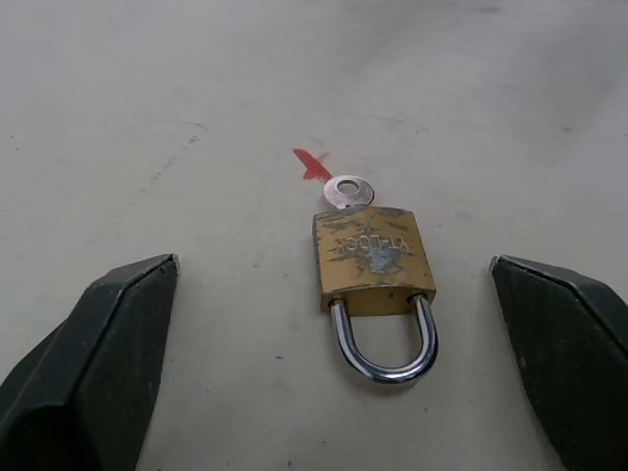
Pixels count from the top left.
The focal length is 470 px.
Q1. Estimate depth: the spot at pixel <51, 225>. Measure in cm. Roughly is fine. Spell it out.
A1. eleven centimetres

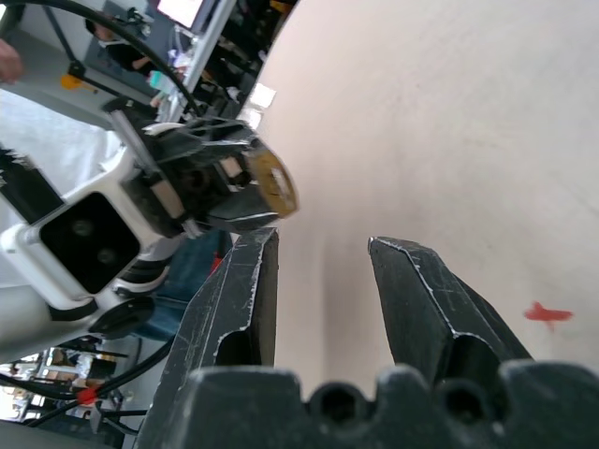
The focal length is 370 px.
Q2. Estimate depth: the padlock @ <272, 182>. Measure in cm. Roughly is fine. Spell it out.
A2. fourteen centimetres

